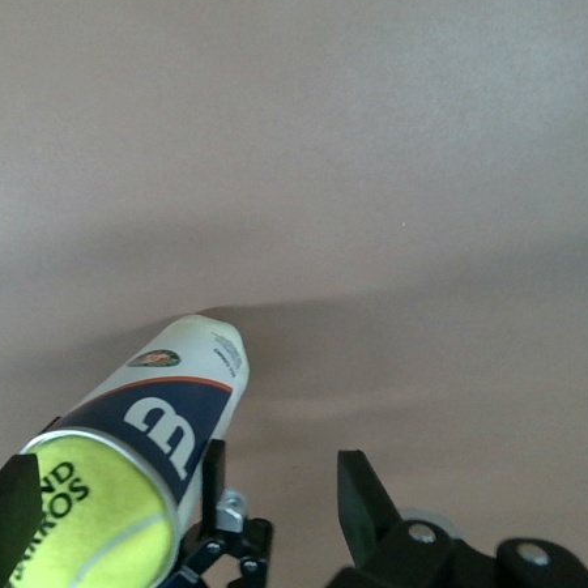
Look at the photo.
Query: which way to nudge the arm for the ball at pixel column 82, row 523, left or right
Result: left
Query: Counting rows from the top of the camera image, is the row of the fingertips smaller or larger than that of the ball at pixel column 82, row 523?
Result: smaller
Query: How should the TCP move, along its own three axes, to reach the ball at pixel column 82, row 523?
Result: 0.040 m left, 0.032 m down, 0.015 m forward
